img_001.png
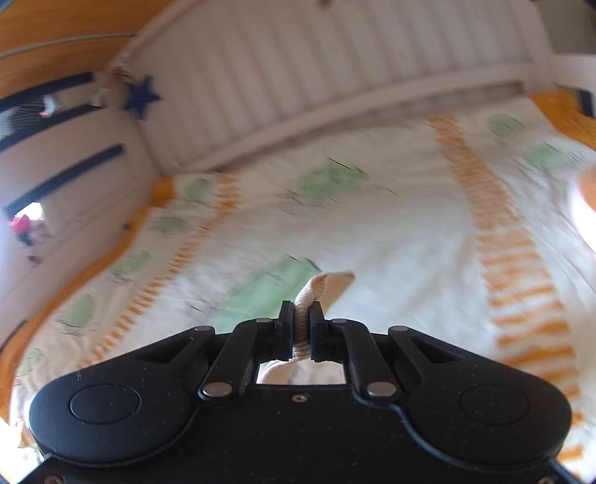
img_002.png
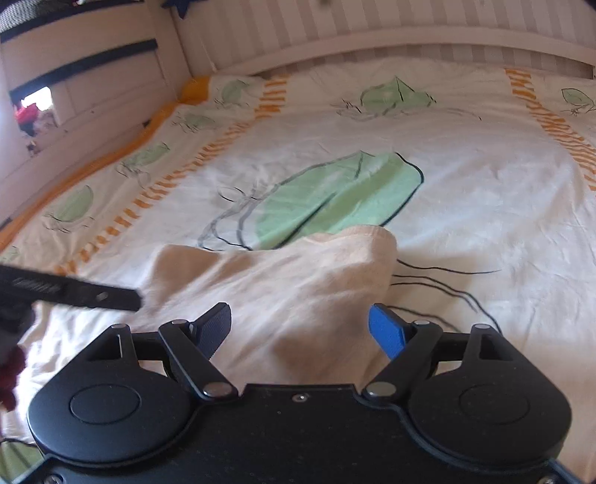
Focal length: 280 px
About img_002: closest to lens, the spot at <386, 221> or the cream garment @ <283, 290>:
The cream garment @ <283, 290>
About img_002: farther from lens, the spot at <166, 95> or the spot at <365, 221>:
The spot at <166, 95>
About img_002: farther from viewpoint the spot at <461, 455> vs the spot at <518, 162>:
The spot at <518, 162>
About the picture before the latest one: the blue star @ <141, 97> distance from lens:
1.09 metres
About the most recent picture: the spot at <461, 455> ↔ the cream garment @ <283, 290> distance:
0.16 metres
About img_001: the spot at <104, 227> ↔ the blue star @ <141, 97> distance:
0.68 metres
